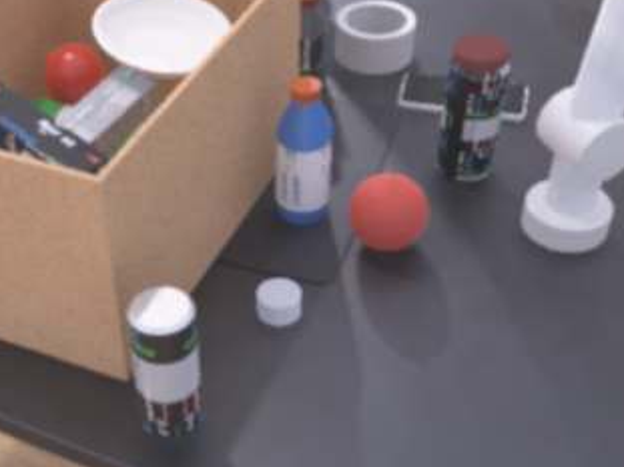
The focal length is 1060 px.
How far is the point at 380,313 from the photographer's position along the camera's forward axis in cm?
100.9

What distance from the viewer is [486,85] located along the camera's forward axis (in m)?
1.091

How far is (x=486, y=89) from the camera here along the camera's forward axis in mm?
1094

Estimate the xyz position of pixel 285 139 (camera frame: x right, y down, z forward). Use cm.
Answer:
(-2.7, -9.1, 104.8)

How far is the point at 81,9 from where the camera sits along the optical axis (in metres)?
1.211

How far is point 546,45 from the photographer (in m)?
1.399

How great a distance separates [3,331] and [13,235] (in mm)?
132

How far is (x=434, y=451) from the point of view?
88.2cm

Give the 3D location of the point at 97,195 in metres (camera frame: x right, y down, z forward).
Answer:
(-0.163, -0.029, 0.798)

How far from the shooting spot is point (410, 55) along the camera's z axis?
1.356 m

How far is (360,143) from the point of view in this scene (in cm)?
122.0

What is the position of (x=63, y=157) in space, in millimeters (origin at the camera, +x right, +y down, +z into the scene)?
(-220, -67, 931)

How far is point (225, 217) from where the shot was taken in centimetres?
106.0
